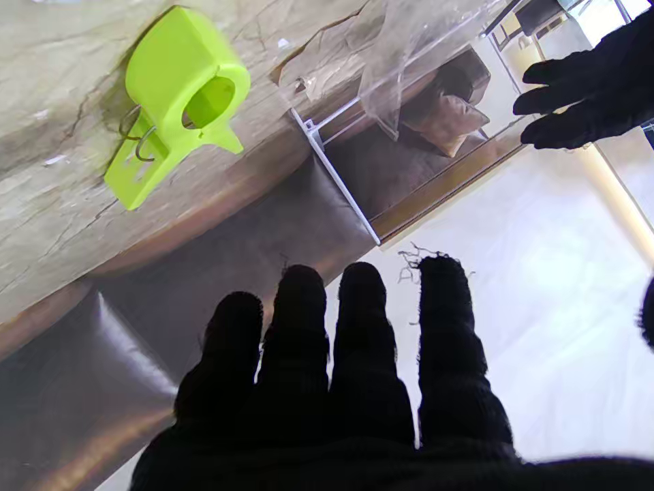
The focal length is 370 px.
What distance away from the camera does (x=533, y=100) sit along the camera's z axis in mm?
303

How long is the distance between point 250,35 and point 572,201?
1.105 metres

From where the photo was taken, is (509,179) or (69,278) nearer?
(69,278)

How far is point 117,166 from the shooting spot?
24.4cm

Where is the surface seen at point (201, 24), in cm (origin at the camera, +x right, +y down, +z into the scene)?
(-5.2, -9.2, 15.7)

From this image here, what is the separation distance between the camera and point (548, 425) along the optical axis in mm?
780

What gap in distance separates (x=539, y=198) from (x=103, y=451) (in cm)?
105.8

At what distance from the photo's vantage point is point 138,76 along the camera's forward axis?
0.542 ft

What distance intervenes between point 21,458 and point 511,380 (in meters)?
0.826

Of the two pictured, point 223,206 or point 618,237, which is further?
point 618,237

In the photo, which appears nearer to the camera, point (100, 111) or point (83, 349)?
point (100, 111)

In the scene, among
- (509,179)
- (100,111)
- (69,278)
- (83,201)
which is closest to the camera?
(100,111)

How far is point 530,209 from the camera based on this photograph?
95.0 cm

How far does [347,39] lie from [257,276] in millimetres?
381

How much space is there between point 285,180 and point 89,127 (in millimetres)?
476

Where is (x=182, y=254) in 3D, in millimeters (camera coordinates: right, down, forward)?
(-213, 14, 563)

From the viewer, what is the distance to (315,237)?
648 mm

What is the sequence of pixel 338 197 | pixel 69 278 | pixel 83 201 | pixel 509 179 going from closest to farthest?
1. pixel 83 201
2. pixel 69 278
3. pixel 338 197
4. pixel 509 179

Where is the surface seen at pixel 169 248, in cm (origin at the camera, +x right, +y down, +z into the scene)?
(-23.0, 0.4, 55.8)

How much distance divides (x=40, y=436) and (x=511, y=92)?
130.7cm

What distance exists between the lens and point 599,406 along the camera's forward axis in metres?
0.834

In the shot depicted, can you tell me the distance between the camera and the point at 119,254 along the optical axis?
531 mm

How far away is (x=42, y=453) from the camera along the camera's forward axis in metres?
0.438
